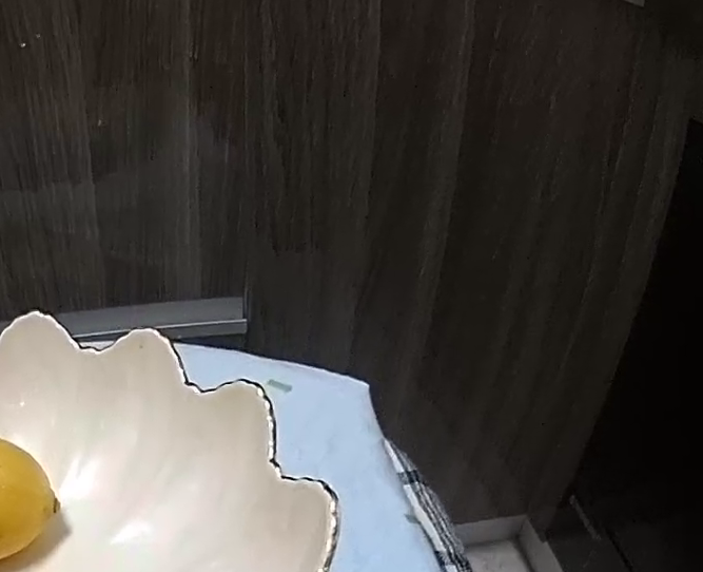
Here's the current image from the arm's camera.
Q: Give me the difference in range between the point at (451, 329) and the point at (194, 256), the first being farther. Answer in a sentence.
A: The point at (451, 329) is more remote from the camera than the point at (194, 256) by 117mm.
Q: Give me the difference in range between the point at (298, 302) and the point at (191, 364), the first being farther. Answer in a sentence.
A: The point at (298, 302) is more remote from the camera than the point at (191, 364) by 214mm.
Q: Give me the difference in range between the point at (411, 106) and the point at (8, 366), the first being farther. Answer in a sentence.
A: The point at (411, 106) is more remote from the camera than the point at (8, 366) by 244mm.
